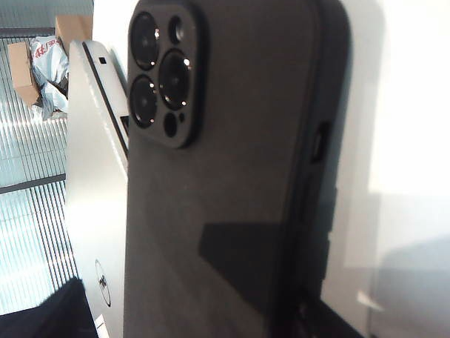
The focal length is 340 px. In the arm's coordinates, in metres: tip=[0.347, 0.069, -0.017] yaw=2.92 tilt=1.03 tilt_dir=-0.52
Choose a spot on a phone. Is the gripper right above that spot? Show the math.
Phone: at (237, 65)
Where the gripper would land: (211, 280)
Gap right in the picture ≈ 0.007 m
Gap up in the picture ≈ 0.061 m
Picture right, in the arm's axes = (cos(yaw), sin(yaw)) = (cos(2.92), sin(2.92)) = (-0.976, 0.220)
Picture up, in the arm's axes = (-sin(yaw), cos(yaw)) = (-0.220, -0.976)
Move = gap right × picture right + gap up × picture up = 0.007 × (-0.976, 0.220) + 0.061 × (-0.220, -0.976) = (-0.020, -0.058) m
New position = tip + move = (0.347, 0.069) + (-0.020, -0.058) = (0.327, 0.011) m
Length of the move = √((-0.020)² + (-0.058)²) = 0.061 m
Lined up (within 0.02 m)? 0.061 ≥ 0.02, so no
